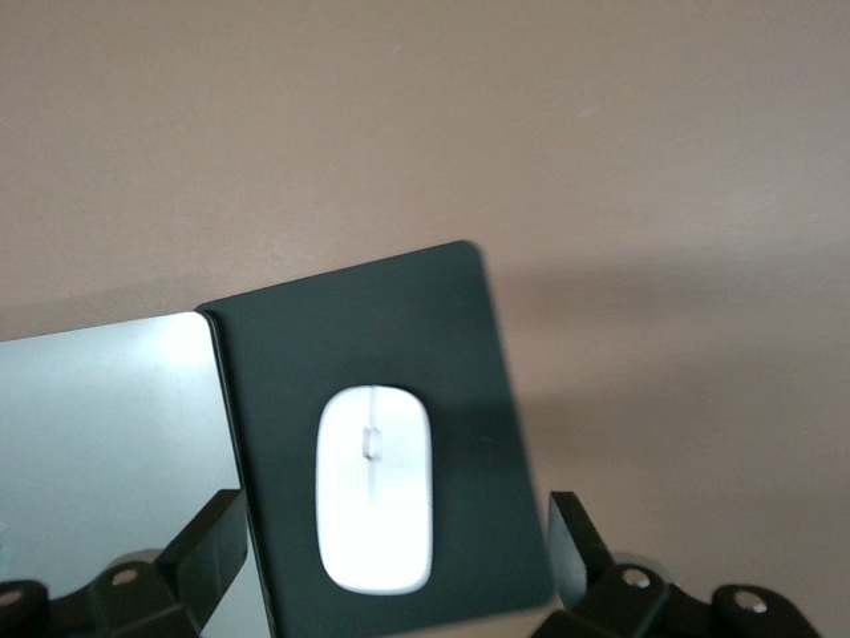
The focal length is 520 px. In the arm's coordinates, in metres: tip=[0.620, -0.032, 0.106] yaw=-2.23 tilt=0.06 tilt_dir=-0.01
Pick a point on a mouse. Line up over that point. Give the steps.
Mouse: at (373, 441)
Going straight down, the gripper lands at: (417, 436)
Gap right in the image ≈ -0.022 m
Gap up in the image ≈ -0.002 m
Image right, in the arm's axes = (cos(yaw), sin(yaw)) = (cos(-2.23), sin(-2.23)) = (-0.612, -0.790)
Image up, in the arm's axes = (-sin(yaw), cos(yaw)) = (0.790, -0.612)
Move = gap right · image right + gap up · image up = -0.022 · (-0.612, -0.790) + (-0.002) · (0.790, -0.612) = (0.012, 0.019) m
Target = tip + move = (0.620, -0.032) + (0.012, 0.019) = (0.632, -0.013) m
Distance to move = √(0.012² + 0.019²) = 0.022 m
Lined up already (within 0.02 m)? 0.022 ≥ 0.02, so no
